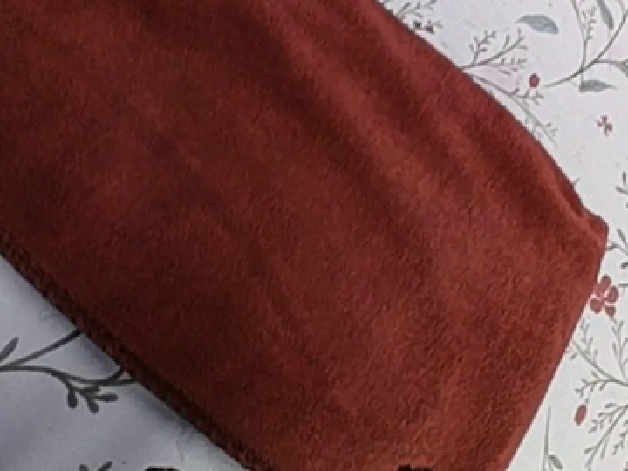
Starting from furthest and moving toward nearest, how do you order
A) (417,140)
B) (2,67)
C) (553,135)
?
1. (553,135)
2. (417,140)
3. (2,67)

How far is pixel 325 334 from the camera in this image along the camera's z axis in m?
0.165

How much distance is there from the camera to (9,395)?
0.445ft

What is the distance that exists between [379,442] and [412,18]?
153 millimetres

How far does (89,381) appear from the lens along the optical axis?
14.5 centimetres

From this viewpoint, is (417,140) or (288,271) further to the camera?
(417,140)

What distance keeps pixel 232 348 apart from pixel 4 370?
0.200 ft

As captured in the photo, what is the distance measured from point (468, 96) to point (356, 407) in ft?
0.371

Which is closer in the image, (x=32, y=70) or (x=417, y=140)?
(x=32, y=70)

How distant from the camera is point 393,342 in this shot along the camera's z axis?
0.172m

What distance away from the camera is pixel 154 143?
159mm

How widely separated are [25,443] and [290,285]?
3.30 inches

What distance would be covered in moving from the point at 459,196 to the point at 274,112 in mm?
67

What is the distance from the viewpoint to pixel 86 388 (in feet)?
0.473

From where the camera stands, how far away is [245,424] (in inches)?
6.05

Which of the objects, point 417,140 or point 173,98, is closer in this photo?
point 173,98

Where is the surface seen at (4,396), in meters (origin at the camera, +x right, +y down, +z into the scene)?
(-0.079, 0.043, 0.135)

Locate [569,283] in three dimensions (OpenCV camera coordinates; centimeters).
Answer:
(9.4, 1.8, 20.5)

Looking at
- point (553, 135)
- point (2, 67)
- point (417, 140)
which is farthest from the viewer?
point (553, 135)

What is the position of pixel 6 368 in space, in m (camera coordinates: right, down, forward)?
(-0.079, 0.036, 0.137)

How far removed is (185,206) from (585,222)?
0.149 meters

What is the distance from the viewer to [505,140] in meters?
0.203

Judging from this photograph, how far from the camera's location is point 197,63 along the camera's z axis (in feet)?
0.549
